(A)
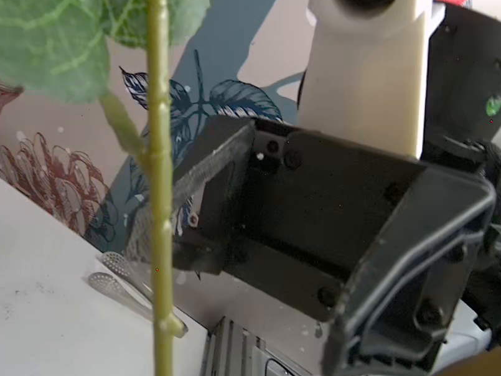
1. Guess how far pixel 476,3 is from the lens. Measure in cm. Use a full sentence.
The z-distance from the camera to pixel 476,3 is 63.9 centimetres.
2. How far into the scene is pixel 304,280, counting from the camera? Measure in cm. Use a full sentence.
From the look of it, pixel 304,280 is 18.4 centimetres from the camera.
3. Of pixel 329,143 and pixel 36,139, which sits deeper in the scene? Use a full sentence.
Measured from the camera, the farther of pixel 329,143 and pixel 36,139 is pixel 36,139.
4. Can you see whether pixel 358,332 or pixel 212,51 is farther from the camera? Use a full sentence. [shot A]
Depth comparison of pixel 358,332 and pixel 212,51: the farther is pixel 212,51.
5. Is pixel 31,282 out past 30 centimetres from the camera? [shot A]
Yes.
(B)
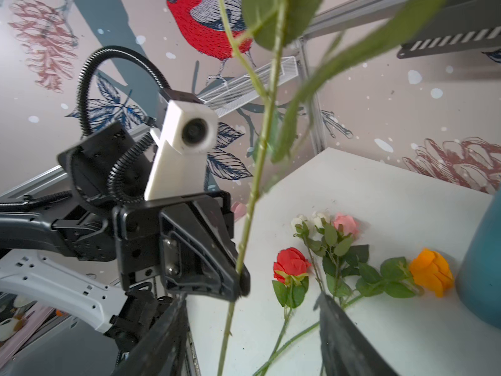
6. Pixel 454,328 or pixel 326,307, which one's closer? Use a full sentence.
In the comparison between pixel 326,307 and pixel 454,328, the closer to the camera is pixel 326,307.
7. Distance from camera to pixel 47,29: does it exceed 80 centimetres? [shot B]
No.
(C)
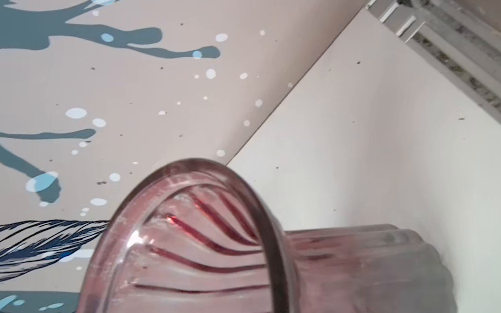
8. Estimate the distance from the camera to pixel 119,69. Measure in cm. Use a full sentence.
In this image, the depth of pixel 119,69 is roughly 34.6 centimetres.
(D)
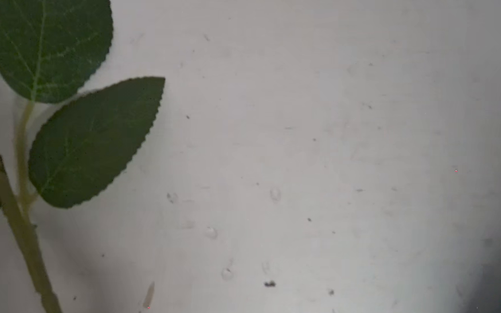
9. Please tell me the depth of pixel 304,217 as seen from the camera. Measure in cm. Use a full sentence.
The depth of pixel 304,217 is 14.9 centimetres.
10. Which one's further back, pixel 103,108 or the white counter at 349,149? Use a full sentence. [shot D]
Checking pixel 103,108 against the white counter at 349,149, the farther from the camera turns out to be the white counter at 349,149.
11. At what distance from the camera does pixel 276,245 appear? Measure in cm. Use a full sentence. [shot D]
The z-distance from the camera to pixel 276,245 is 14.3 centimetres.
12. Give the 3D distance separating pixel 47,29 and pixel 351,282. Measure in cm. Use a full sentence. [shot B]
The distance separating pixel 47,29 and pixel 351,282 is roughly 84.1 centimetres.
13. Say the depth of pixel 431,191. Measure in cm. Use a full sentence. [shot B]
The distance from the camera to pixel 431,191 is 52.8 centimetres.
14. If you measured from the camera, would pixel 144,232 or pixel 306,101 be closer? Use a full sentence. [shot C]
Comparing how far pixel 144,232 and pixel 306,101 are from the camera, the nearer is pixel 144,232.
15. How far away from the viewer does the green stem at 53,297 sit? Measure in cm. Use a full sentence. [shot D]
The green stem at 53,297 appears at a camera distance of 10.9 centimetres.
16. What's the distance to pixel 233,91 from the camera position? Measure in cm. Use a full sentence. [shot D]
Pixel 233,91 is at a depth of 14.6 centimetres.
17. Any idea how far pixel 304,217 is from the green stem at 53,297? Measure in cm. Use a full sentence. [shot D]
The estimated distance from the green stem at 53,297 to pixel 304,217 is 9.2 centimetres.
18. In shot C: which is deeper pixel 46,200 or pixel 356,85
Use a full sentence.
Seen from the camera, of pixel 46,200 and pixel 356,85 the further one is pixel 46,200.
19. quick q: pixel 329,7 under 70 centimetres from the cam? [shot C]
Yes.
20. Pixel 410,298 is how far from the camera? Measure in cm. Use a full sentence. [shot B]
Along the camera's viewing axis, pixel 410,298 is 37.5 centimetres out.
